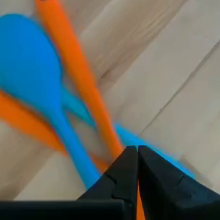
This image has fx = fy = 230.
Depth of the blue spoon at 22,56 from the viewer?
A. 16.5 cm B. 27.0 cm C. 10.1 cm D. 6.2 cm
A. 16.5 cm

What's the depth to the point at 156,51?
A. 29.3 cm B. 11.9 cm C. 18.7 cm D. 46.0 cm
C. 18.7 cm

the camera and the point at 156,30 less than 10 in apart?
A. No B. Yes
B. Yes

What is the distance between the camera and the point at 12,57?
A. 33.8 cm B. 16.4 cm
B. 16.4 cm

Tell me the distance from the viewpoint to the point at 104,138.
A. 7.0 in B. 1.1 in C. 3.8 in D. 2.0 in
A. 7.0 in

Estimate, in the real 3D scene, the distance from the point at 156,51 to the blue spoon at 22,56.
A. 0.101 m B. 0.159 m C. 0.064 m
A. 0.101 m

